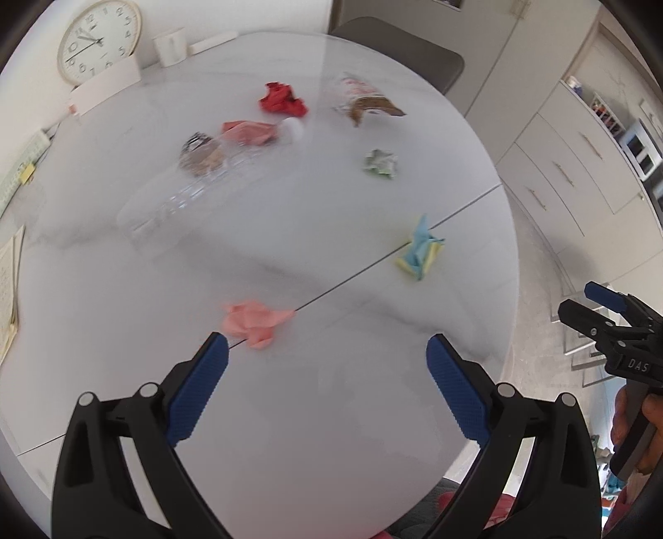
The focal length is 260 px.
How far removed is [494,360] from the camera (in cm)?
23.8

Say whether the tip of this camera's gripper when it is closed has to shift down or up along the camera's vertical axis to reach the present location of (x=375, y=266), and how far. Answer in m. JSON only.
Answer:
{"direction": "up", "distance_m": 0.040}

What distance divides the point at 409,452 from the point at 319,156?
14.06 inches

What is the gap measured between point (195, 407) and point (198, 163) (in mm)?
289

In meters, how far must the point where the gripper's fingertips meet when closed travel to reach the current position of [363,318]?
0.114

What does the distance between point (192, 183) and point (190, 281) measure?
12.8cm

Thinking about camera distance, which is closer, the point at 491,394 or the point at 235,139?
the point at 491,394

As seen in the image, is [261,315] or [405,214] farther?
[405,214]

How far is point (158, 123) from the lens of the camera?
1.041 ft

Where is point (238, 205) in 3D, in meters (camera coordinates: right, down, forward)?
(-0.097, -0.074, 0.267)

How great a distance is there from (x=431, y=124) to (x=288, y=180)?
0.303 meters

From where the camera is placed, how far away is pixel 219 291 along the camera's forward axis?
0.230 m

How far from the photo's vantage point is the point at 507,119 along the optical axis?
115.4 centimetres

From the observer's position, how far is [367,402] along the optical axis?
210 millimetres

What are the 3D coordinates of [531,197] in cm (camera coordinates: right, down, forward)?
(145.3, -52.3, 131.6)

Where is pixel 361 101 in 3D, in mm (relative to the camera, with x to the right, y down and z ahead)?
(49, -236, 297)

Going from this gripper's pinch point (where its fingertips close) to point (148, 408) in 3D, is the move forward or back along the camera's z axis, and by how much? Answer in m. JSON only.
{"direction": "back", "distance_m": 0.075}

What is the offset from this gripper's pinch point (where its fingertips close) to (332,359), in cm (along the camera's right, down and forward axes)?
(0.6, 4.5, 9.1)

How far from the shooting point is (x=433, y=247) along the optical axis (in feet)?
0.821

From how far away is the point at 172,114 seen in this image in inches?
12.92

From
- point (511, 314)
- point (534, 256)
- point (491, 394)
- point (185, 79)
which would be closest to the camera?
point (491, 394)

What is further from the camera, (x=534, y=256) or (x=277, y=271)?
(x=534, y=256)

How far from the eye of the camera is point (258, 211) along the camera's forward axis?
26.7cm

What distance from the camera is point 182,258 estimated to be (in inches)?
9.31

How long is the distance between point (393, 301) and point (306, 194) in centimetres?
15.1

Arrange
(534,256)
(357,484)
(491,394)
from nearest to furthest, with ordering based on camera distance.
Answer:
(491,394) < (357,484) < (534,256)

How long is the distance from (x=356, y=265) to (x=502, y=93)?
1.802m
